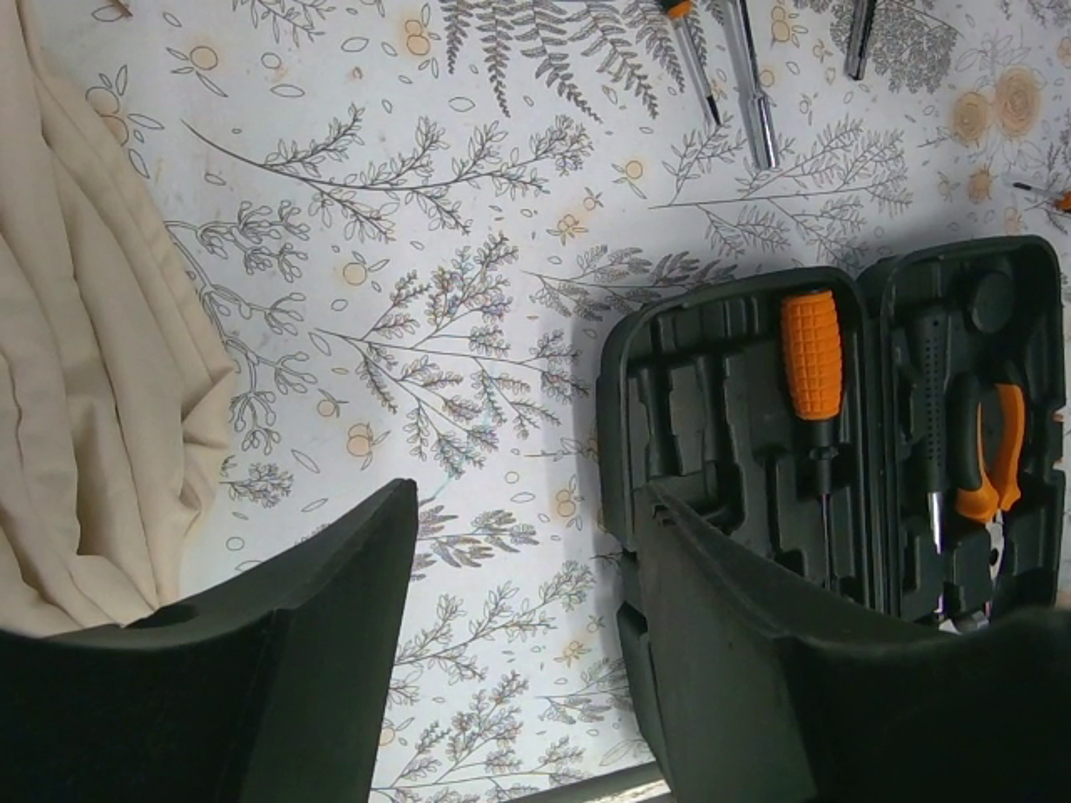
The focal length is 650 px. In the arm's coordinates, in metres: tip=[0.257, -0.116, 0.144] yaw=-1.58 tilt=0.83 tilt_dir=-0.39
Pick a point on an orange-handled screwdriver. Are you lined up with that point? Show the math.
Orange-handled screwdriver: at (809, 322)
Spot straight below the gripper: (407, 418)
Gap right in the picture ~ 0.183 m
Gap up in the picture ~ 0.042 m
Picture right, in the arm's axes = (cos(yaw), sin(yaw)) = (cos(-1.58), sin(-1.58)) = (-0.009, -1.000)
Picture up, in the arm's axes = (-sin(yaw), cos(yaw)) = (1.000, -0.009)
Move = gap right * picture right + gap up * picture up = 0.183 * (-0.009, -1.000) + 0.042 * (1.000, -0.009) = (0.040, -0.183) m
New position = tip + move = (0.257, -0.116) + (0.040, -0.183) = (0.297, -0.299) m
Length of the move = sqrt(0.040**2 + (-0.183)**2) = 0.187 m
Lined up (within 0.02 m)? 0.187 >= 0.02, so no
